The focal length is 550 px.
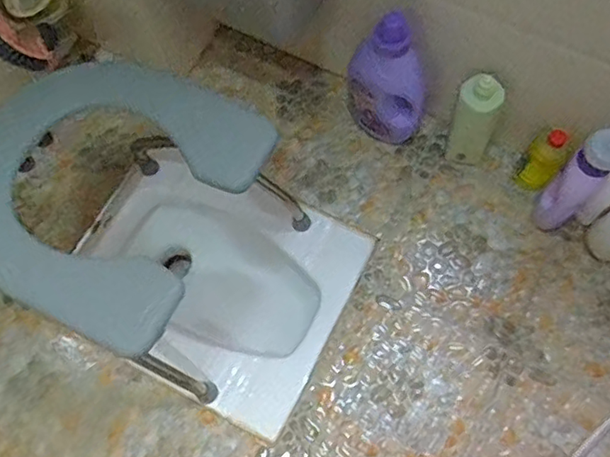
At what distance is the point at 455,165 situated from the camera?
42.34 inches

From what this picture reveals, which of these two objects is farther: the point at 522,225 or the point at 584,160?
the point at 522,225

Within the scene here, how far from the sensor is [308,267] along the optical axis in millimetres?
1086

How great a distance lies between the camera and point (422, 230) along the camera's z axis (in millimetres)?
1085

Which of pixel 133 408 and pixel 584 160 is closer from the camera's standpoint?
pixel 584 160

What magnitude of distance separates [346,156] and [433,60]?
0.856 feet

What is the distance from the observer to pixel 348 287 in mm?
1066

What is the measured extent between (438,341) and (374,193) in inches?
12.51

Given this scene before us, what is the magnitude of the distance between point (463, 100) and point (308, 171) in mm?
335

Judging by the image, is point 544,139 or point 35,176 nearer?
point 544,139

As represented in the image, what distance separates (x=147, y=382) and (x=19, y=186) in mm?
496

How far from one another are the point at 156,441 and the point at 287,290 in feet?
1.209

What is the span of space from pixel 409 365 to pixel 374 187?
35.6 centimetres

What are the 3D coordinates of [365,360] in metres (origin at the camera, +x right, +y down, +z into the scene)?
(0.112, 0.243, 1.011)

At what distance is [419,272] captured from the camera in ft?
3.497

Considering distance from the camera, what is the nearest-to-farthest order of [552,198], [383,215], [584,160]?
[584,160], [552,198], [383,215]

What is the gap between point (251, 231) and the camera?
1138 mm

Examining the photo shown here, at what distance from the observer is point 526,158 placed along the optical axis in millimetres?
1094

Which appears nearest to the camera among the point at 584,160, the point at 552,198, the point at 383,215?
the point at 584,160

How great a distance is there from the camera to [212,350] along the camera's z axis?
106.0 cm

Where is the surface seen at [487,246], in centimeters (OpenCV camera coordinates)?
(35.8, 3.4, 105.6)

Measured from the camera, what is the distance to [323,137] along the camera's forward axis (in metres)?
1.125

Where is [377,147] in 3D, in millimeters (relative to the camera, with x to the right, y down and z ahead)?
(147, -166, 1107)
